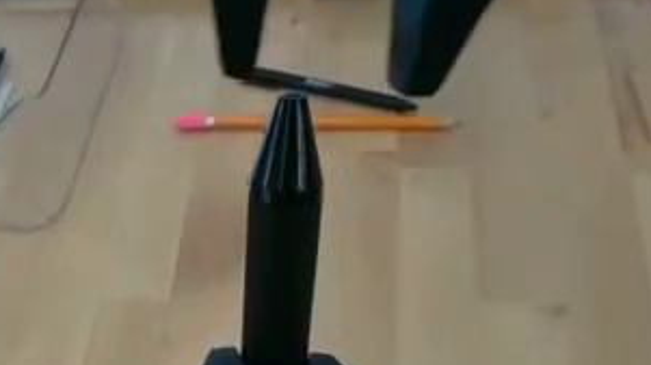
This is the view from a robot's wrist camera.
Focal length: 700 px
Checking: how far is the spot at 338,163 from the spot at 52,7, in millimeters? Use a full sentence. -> In the real scene, the spot at 338,163 and the spot at 52,7 are separated by 319 mm, point to point.
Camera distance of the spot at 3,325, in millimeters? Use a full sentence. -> From where the picture was taken, the spot at 3,325 is about 428 mm away.
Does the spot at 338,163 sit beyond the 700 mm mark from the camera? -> No.
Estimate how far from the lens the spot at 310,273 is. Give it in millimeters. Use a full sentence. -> The spot at 310,273 appears at a camera distance of 100 mm.
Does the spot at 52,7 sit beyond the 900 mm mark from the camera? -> No.
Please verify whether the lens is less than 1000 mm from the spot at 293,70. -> Yes.
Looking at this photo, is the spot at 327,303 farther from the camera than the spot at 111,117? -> No.
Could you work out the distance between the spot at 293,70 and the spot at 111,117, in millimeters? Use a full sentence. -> The spot at 293,70 and the spot at 111,117 are 145 mm apart.
